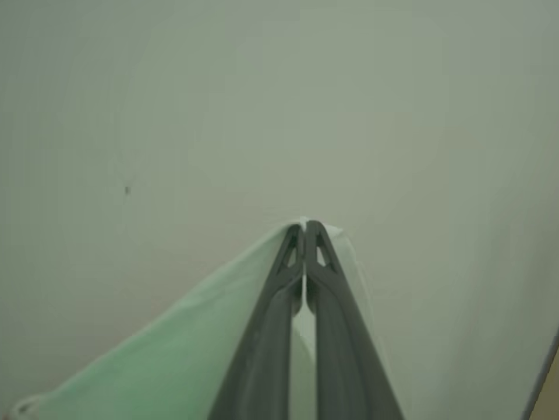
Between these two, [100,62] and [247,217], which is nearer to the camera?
[100,62]

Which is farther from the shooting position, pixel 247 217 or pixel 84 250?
pixel 247 217

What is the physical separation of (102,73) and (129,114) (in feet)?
0.128

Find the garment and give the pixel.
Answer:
(177, 356)

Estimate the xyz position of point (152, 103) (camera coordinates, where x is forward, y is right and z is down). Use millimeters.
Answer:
(279, -120, -102)

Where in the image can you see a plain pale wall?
(218, 105)

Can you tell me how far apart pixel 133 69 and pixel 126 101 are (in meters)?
0.033

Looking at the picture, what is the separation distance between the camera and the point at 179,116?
293 mm

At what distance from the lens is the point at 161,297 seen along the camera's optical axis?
297 mm

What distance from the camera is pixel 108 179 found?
0.871 ft

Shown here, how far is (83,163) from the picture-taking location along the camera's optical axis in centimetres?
25.6

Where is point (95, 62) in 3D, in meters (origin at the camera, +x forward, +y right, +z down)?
(0.256, -0.161, -0.130)

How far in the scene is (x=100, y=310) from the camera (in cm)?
27.2

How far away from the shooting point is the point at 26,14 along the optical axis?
0.246 m

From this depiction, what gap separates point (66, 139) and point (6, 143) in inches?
1.63

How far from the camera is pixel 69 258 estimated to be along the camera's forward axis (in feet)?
0.843

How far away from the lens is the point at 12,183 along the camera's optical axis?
0.235m
